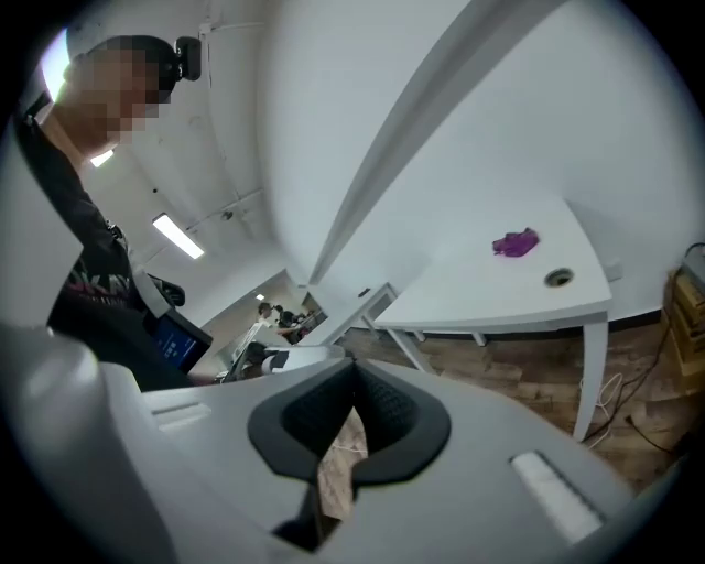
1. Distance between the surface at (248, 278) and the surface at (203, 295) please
1.11 meters.
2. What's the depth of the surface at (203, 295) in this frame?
2.85 meters.
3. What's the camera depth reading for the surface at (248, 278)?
3.31 meters.
